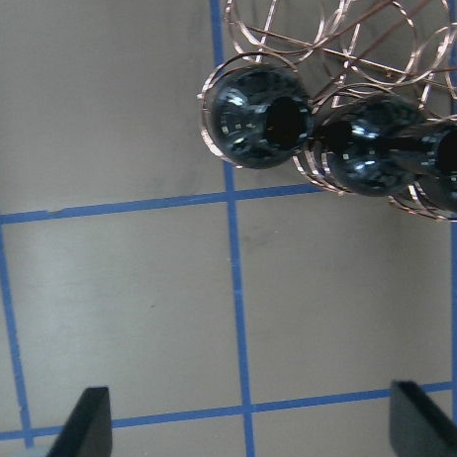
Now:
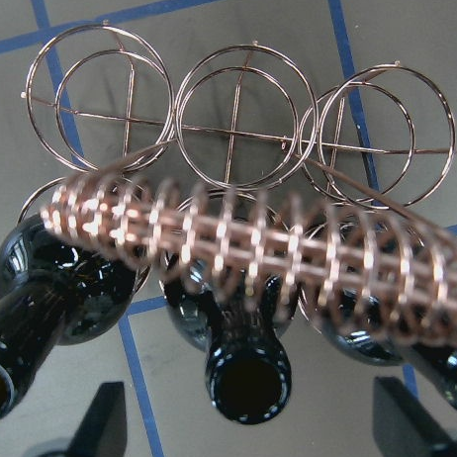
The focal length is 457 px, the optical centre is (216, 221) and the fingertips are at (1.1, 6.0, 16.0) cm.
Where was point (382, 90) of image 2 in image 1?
out of view
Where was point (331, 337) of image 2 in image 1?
[446, 196]
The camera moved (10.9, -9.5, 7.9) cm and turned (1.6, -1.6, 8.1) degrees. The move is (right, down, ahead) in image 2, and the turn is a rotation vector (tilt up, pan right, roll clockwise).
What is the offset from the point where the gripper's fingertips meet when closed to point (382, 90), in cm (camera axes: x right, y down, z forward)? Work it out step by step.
Match in image 1: out of view, so can't triangulate
Depth ≈ 32.7 cm
Right of the camera = (x − centre x) × depth ÷ focal length = (382 − 216) × 32.7 ÷ 457 = 11.9 cm
Down from the camera = (y − centre y) × depth ÷ focal length = (90 − 221) × 32.7 ÷ 457 = -9.4 cm
From the fingertips = (right, down, depth) − fingertips = (11.9, -9.4, 32.7) − (1.1, 6.0, 16.0) = (10.8, -15.4, 16.7) cm
Would the fingertips close on that exact spot? no
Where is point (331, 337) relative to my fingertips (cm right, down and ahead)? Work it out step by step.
Match in image 1: (446, 196)
Lens distortion: small
Without the rotation = (446, 196) rotated by (-1.6, 1.6, -8.1) degrees = (457, 175)
Parallax in y = 175 − 337 = -162 px
Pixels from centre = 175 − 221 = -46 px
Depth = (focal length × move down − pixels from centre × move ahead) ÷ parallax = (457 × (-9.5) − (-46) × 7.9) ÷ (-162) = (-4341.5 − (-363.4)) ÷ (-162) = -3978.1 ÷ (-162) = 24.6 cm
Right of the camera = (x − centre x) × depth ÷ focal length = (331 − 216) × 24.6 ÷ 457 = 6.2 cm
Down from the camera = (y − centre y) × depth ÷ focal length = (337 − 221) × 24.6 ÷ 457 = 6.2 cm
From the fingertips = (right, down, depth) − fingertips = (6.2, 6.2, 24.6) − (1.1, 6.0, 16.0) = (5.1, 0.2, 8.6) cm
Would the fingertips close on that exact spot? no
